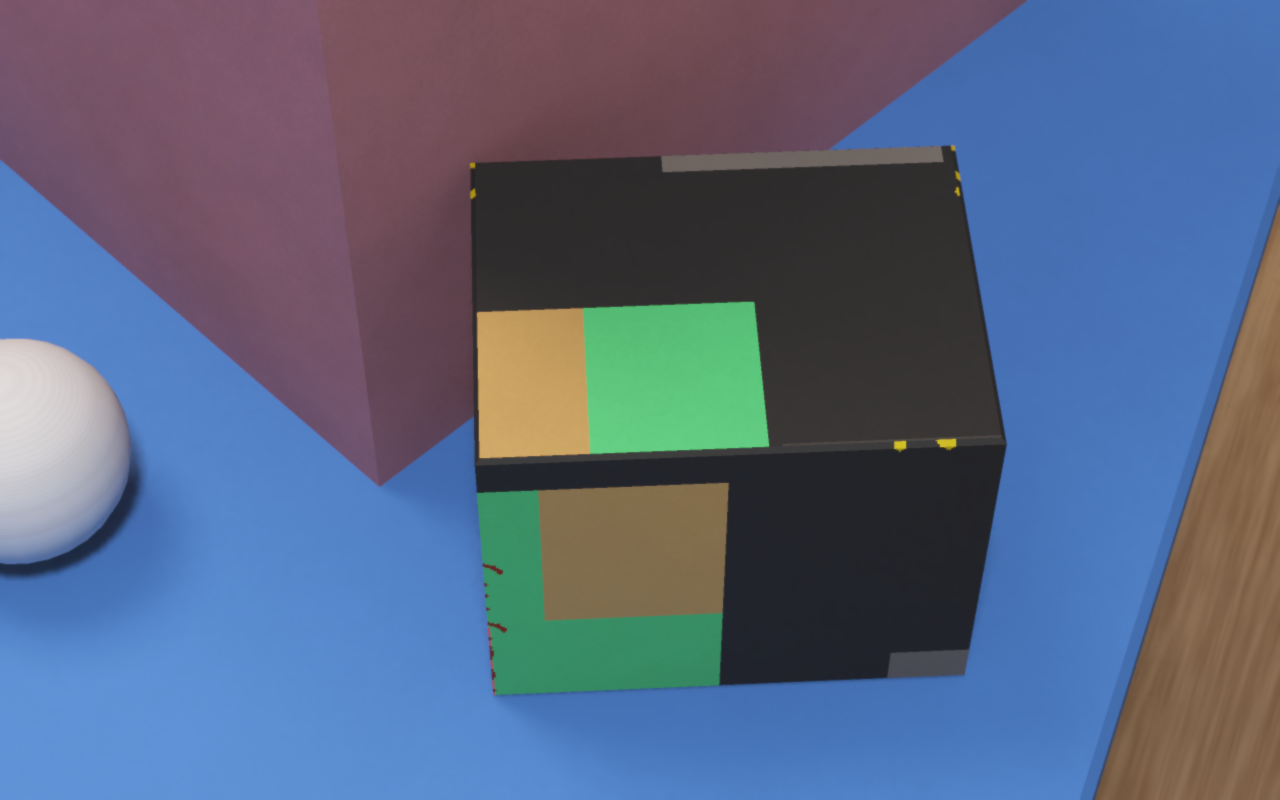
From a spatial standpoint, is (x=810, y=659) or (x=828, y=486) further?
(x=810, y=659)

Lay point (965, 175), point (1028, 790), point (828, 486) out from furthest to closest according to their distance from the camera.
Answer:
point (965, 175) > point (1028, 790) > point (828, 486)

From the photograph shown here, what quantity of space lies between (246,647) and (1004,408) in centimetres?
14.8

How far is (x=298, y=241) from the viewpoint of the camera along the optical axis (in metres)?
0.442

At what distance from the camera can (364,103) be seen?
1.341ft

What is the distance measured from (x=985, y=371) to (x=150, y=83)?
0.153 metres

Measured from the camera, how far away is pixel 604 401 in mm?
406

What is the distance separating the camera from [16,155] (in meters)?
0.523

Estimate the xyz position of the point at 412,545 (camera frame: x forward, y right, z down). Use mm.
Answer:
(472, -41, 26)

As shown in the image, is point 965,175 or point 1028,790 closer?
point 1028,790

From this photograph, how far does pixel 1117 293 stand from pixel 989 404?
113mm

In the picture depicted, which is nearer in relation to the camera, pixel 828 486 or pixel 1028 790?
pixel 828 486

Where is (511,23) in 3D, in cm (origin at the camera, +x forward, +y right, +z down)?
(42.5, -2.1, -6.2)

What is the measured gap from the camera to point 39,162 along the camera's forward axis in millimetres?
515

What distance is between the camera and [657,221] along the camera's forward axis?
0.430m

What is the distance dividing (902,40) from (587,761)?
0.172m

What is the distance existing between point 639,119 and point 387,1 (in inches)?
3.32

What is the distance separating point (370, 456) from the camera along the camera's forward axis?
0.475 m

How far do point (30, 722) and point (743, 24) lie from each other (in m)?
0.179

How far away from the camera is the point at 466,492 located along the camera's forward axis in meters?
0.479

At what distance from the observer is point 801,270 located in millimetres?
423

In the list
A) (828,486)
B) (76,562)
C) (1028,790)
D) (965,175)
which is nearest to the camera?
(828,486)

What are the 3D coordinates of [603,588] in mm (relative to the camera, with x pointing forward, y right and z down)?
(427, -6, 31)
